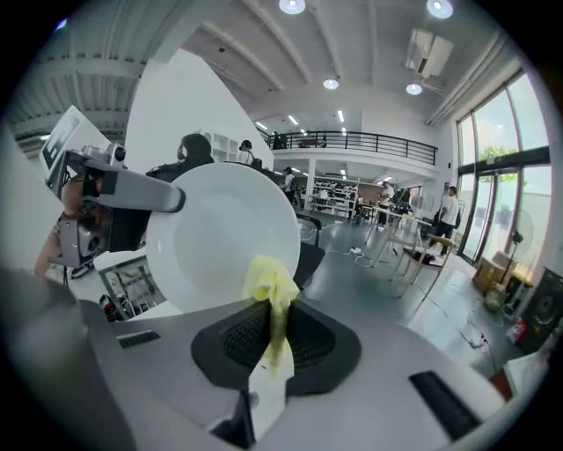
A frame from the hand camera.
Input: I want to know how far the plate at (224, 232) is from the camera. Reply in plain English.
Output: From the viewpoint of this photo, the plate at (224, 232) is 12.7 centimetres away.
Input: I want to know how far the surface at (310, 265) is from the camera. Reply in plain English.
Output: From the viewpoint of this photo, the surface at (310, 265) is 73.2 centimetres away.
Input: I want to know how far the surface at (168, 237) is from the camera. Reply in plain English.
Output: From the viewpoint of this photo, the surface at (168, 237) is 12.0 centimetres away.
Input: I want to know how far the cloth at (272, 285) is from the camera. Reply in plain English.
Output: From the viewpoint of this photo, the cloth at (272, 285) is 7.7 centimetres away.
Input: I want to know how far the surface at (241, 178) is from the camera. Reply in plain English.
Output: From the viewpoint of this photo, the surface at (241, 178) is 12.4 centimetres away.
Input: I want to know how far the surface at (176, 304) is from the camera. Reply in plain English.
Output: From the viewpoint of this photo, the surface at (176, 304) is 11.3 centimetres away.
